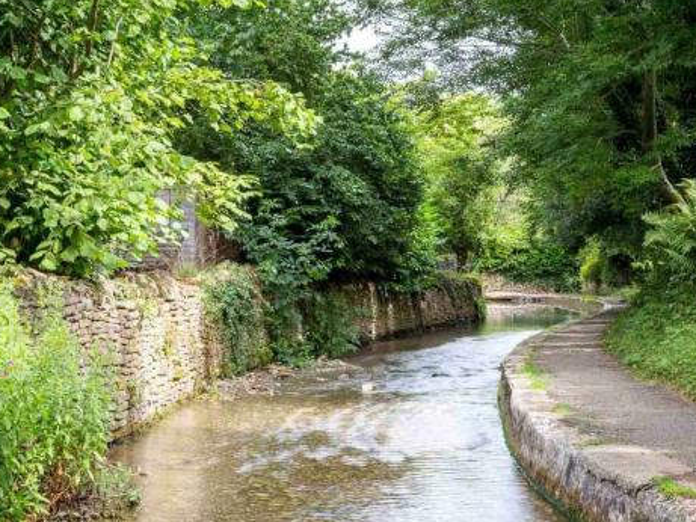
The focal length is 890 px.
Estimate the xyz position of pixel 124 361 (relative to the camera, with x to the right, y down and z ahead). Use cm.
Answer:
(-251, 113, 987)

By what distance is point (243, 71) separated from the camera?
1741cm

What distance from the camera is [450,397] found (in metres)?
13.0

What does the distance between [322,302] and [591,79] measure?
29.0 ft

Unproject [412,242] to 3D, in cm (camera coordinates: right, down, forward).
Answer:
(171, -49, 2367)

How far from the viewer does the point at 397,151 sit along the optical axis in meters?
21.5

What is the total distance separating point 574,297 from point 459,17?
1186 inches

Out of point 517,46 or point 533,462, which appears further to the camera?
point 517,46

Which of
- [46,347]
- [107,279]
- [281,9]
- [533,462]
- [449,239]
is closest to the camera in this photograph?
[46,347]

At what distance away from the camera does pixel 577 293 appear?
167 ft

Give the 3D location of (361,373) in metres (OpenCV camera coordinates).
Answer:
(0.25, 2.06, 16.25)

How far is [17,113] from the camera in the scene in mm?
8003

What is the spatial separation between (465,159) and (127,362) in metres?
16.4

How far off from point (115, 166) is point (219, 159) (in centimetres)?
922

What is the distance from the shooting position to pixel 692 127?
15734 mm

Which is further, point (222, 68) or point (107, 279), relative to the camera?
point (222, 68)

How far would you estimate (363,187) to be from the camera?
62.4 ft

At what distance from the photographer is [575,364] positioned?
12296mm

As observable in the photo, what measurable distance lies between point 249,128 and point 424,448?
10.5m

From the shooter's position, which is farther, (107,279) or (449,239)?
(449,239)

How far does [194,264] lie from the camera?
49.9 ft

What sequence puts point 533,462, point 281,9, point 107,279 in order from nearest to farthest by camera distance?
point 533,462, point 107,279, point 281,9

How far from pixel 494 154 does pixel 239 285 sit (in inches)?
302
